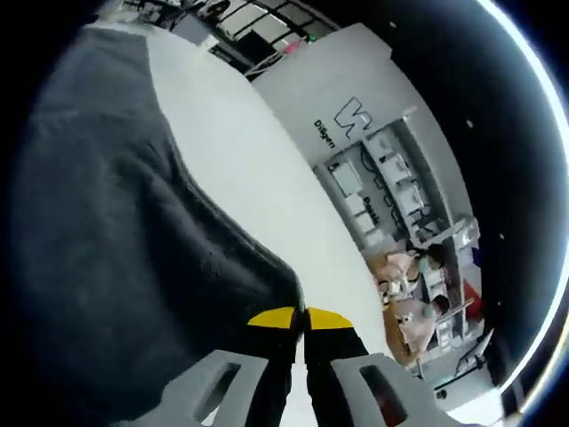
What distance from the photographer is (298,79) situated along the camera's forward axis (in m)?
2.189

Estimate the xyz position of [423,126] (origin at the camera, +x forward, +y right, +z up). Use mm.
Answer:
(2027, 1885, 1394)

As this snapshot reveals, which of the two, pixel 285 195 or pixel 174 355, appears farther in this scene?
pixel 285 195

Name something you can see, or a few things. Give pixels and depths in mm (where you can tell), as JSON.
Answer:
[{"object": "towel", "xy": [107, 222]}, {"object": "table", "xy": [258, 178], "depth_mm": 384}]

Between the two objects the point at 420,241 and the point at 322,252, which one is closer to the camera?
the point at 322,252

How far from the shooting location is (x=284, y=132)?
0.861 meters

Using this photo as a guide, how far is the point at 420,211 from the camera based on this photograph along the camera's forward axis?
7.848ft

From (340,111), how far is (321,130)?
40.0 cm

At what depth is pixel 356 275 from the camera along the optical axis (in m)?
0.722

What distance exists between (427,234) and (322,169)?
1.982m

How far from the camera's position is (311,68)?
2085 mm

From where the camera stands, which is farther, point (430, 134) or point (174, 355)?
point (430, 134)

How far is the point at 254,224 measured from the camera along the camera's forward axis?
294mm

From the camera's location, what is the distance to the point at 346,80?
6.837 feet

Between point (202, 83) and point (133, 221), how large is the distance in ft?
1.524

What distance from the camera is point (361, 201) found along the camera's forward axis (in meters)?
2.162

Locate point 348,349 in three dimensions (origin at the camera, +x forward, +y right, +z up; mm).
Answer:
(63, 22, -53)

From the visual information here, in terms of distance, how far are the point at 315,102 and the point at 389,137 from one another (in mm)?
1166
